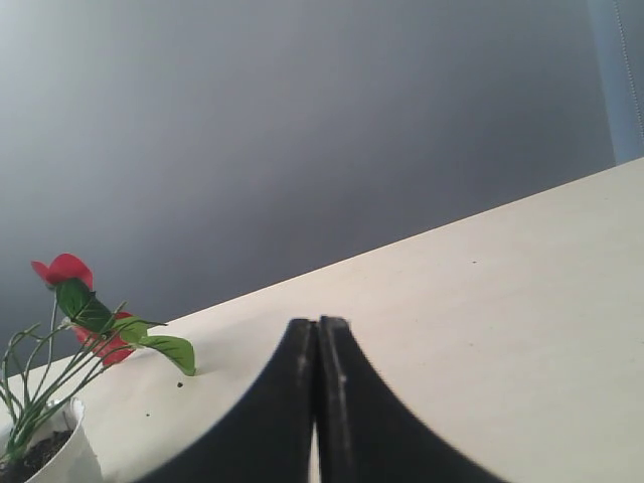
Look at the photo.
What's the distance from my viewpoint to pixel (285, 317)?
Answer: 630 mm
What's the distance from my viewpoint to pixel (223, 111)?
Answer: 935 mm
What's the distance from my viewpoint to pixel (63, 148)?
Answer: 962 mm
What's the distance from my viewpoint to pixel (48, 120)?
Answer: 944 mm
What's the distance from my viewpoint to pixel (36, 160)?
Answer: 971 mm
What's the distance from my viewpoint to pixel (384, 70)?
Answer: 900 mm
